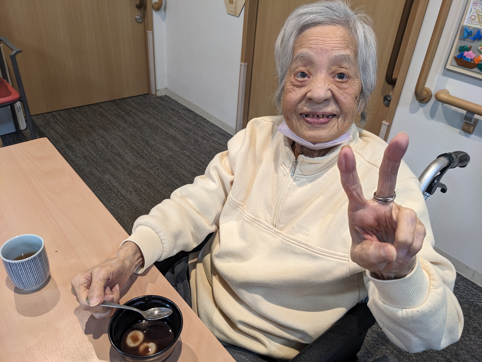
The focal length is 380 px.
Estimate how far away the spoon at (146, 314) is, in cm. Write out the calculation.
Edge pixels: (100, 306), (170, 314)
True size parallel to the image plane ≈ 11.2 cm
Size in pixels = sqrt((170 - 100)^2 + (314 - 306)^2) = 70 px
Distance = focal length * true size / size in pixels = 380 * 11.2 / 70 = 60.8 cm
